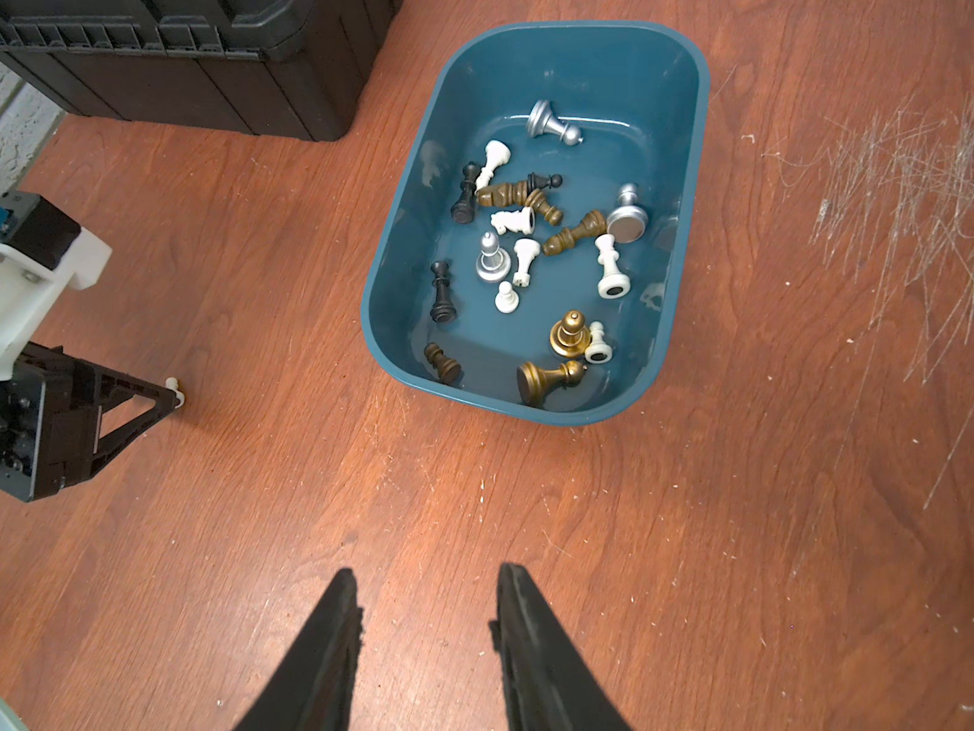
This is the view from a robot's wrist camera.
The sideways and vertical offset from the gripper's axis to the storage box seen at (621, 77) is 5 inches right and 5 inches up.
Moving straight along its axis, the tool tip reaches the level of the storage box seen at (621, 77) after 11 inches.
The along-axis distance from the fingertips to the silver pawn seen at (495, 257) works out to 9 inches.
